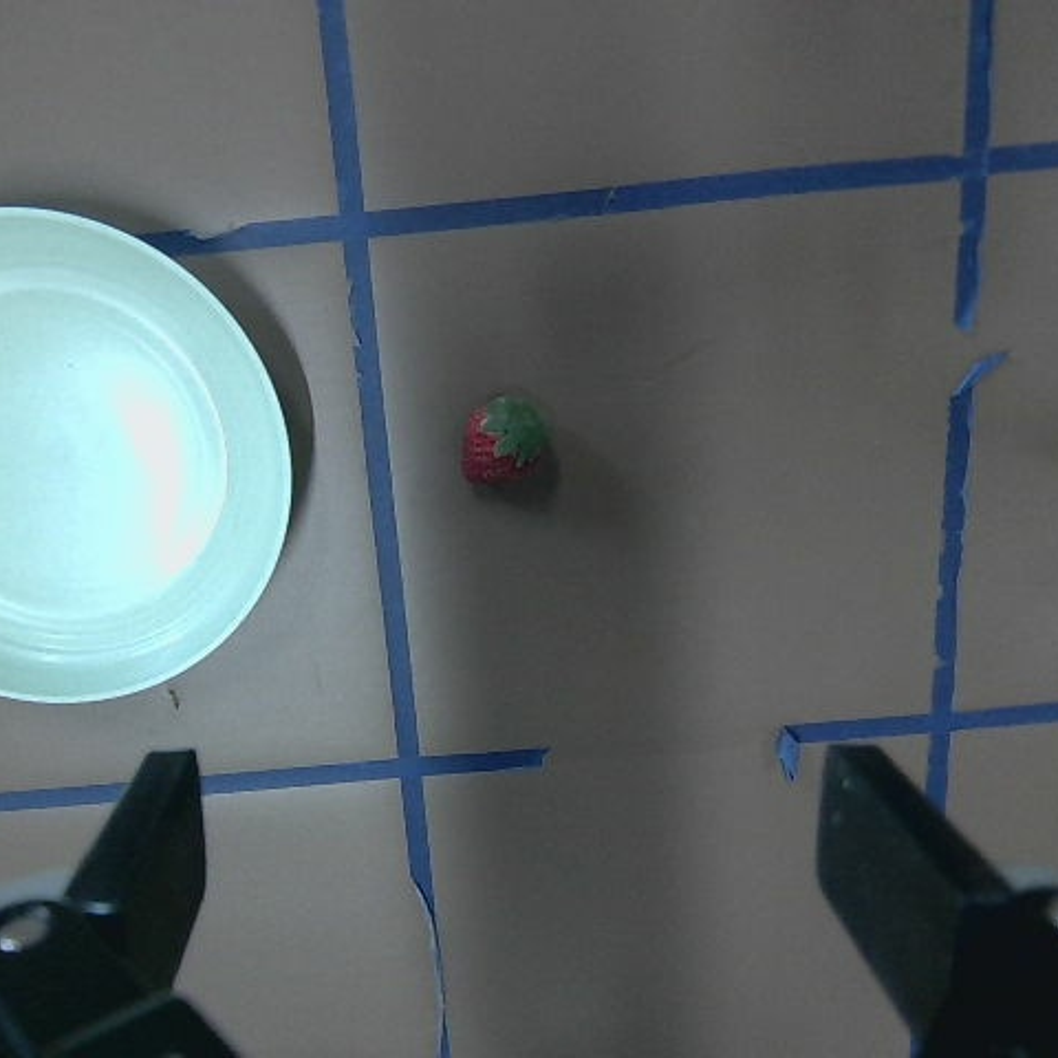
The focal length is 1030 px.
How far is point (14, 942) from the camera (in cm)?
9.6
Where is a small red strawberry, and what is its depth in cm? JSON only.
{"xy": [508, 435], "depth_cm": 39.1}
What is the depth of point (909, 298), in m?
0.404
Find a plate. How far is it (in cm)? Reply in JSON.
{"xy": [36, 446], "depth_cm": 41.6}
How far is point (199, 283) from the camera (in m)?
0.379
